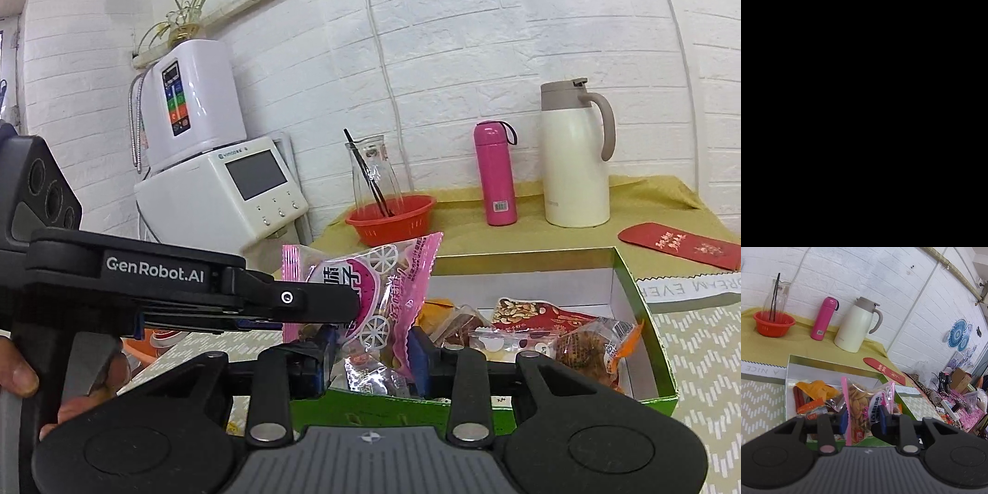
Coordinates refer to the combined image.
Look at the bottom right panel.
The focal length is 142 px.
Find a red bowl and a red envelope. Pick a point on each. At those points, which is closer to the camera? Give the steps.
Red bowl: pixel (774, 325), depth ≈ 37.8 cm
Red envelope: pixel (884, 368), depth ≈ 68.4 cm
Depths: 37.8 < 68.4
Closer: red bowl
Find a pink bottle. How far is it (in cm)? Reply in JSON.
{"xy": [824, 318], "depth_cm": 55.7}
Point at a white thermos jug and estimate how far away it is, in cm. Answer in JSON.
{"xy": [857, 325], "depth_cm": 60.7}
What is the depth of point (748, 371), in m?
0.249
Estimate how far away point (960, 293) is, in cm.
86.2
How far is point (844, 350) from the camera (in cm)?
64.7
